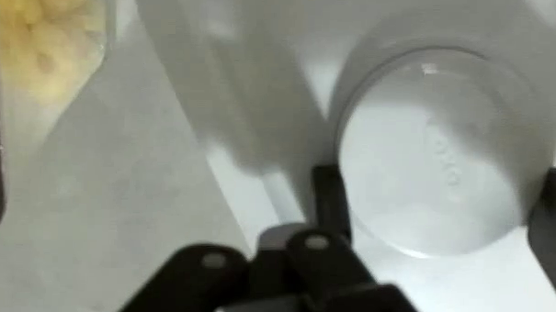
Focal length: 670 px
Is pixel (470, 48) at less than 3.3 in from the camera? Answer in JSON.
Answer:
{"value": false}
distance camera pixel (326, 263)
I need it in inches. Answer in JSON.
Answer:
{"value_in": 4.6}
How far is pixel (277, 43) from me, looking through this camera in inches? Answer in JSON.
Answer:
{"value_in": 6.3}
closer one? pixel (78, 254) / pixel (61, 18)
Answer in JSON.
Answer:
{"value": "pixel (61, 18)"}
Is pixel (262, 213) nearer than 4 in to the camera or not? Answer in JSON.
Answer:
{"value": false}
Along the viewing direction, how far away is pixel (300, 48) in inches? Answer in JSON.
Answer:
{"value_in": 6.3}
